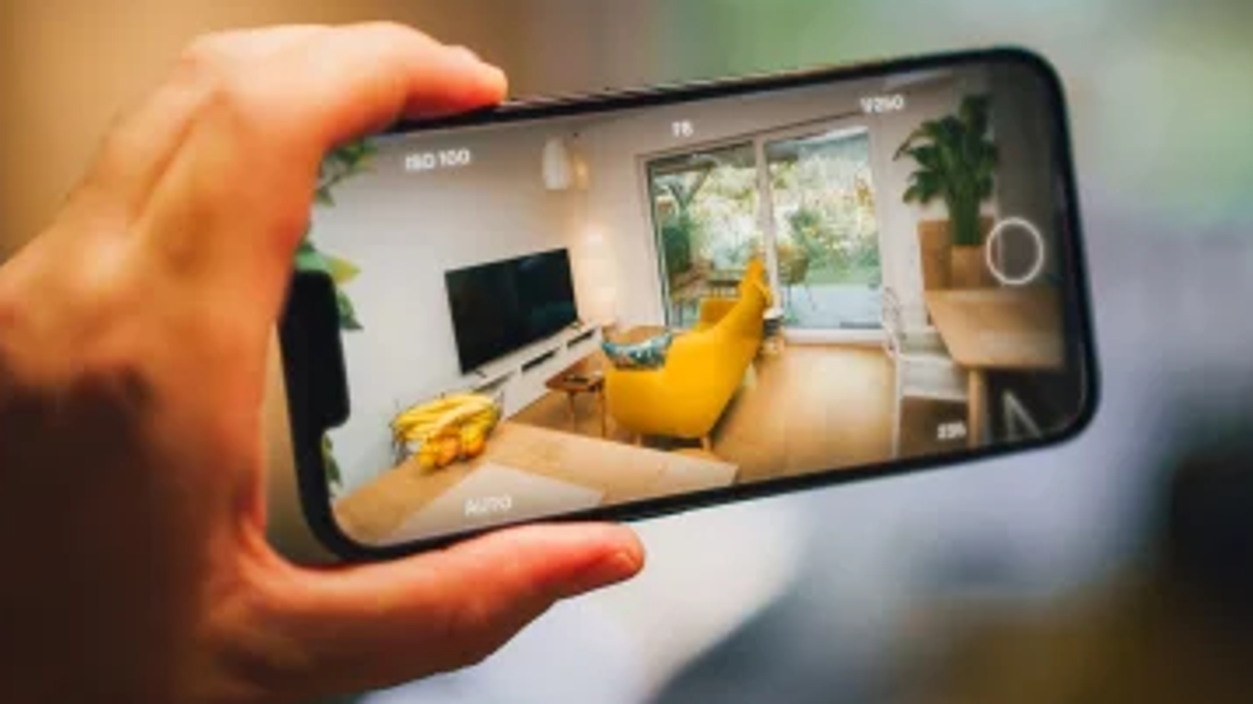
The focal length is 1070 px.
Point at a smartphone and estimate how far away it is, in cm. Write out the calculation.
Location: (687, 295)
Edges: (288, 373), (1079, 225)
Span in the image = sqrt((1079 - 288)^2 + (373 - 225)^2) = 805 px
True span: about 14.2 cm
Depth = focal length * true span / span in the image = 1070 * 14.2 / 805 = 18.9 cm
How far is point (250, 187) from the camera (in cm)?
15.6
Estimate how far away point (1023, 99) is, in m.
0.189
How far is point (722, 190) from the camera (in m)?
0.191
